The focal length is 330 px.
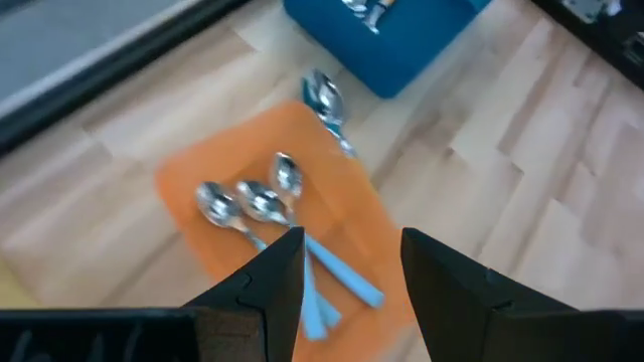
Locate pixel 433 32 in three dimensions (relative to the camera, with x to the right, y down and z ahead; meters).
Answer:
(0.138, -0.192, 0.411)

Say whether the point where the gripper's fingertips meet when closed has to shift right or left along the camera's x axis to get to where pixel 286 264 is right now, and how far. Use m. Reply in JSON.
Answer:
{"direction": "left", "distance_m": 0.019}

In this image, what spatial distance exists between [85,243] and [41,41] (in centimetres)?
18.3

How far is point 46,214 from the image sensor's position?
24.4cm

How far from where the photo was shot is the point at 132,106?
286 millimetres

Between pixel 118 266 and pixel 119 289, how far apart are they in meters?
0.02

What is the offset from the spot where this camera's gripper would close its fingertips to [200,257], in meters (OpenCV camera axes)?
(-0.110, 0.040, 0.151)

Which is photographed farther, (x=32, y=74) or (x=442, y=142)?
(x=442, y=142)

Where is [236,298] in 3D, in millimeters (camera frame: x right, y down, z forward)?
(-16, 21, 61)

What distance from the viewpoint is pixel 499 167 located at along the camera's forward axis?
369 millimetres

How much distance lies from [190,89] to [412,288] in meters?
0.28

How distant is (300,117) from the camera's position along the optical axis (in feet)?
0.86

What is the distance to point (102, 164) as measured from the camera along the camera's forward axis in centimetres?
26.4

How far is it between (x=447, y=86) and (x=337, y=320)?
11.58 inches

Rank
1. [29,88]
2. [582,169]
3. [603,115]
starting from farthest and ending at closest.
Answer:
1. [603,115]
2. [582,169]
3. [29,88]

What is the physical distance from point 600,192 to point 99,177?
53.7cm

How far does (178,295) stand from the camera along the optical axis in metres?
0.25

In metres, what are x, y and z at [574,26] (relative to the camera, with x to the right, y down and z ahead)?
(0.372, -0.235, 0.481)

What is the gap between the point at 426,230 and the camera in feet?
1.05

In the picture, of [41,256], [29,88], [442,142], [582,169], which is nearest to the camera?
[41,256]

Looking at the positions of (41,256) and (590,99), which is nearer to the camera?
(41,256)

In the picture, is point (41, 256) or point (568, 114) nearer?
point (41, 256)

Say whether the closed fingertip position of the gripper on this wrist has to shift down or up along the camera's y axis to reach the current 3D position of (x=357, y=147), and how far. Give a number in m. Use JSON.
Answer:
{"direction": "up", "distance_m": 0.056}

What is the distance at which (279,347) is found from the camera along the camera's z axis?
6.9 cm

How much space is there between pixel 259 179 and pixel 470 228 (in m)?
0.22

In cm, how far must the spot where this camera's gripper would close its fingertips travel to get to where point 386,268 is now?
20.0

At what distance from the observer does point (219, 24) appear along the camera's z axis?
336 millimetres
